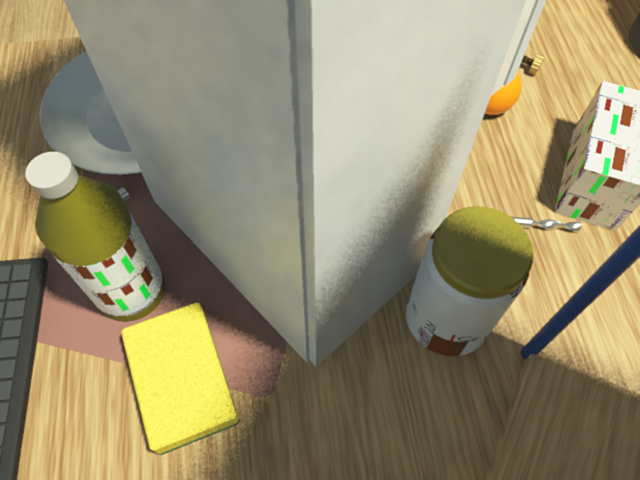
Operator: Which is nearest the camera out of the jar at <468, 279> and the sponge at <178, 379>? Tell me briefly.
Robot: The nearer one is the jar.
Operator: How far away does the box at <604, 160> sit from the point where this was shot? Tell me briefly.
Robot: Close to 54.7cm.
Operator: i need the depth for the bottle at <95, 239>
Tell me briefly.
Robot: I'd estimate 43.0cm.
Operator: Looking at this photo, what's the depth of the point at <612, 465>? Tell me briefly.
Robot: About 47.5cm from the camera.
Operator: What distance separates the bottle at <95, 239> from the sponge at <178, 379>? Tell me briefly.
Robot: About 14.4cm.
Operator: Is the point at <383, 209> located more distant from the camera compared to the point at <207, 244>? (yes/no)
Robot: no
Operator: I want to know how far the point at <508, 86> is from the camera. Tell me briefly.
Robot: 63.2cm or so.
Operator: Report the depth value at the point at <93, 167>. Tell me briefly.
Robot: Depth: 61.1cm.
